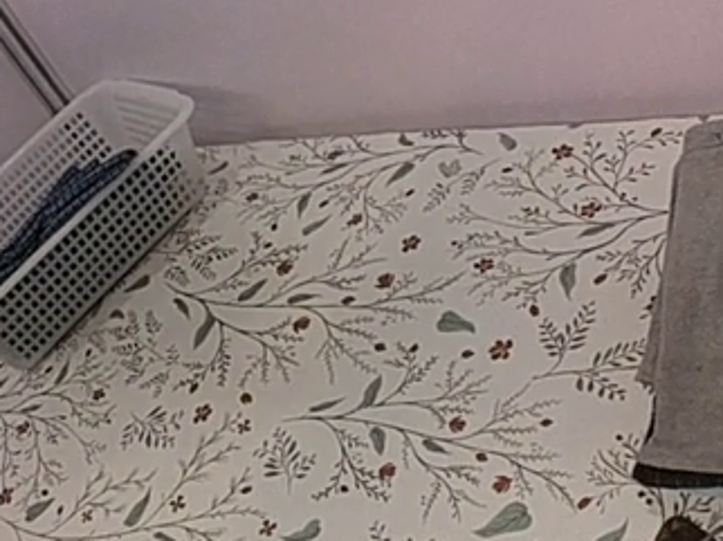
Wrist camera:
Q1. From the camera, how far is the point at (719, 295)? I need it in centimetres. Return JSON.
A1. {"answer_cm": 35.7}

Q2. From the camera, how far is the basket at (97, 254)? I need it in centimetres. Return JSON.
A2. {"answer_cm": 71.0}

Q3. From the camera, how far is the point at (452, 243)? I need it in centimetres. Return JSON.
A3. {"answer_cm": 59.4}

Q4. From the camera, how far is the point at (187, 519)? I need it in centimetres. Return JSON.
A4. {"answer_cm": 51.7}

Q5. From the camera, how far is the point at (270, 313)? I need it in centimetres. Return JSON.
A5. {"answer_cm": 62.9}

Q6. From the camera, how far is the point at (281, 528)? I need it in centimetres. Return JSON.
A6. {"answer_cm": 48.1}

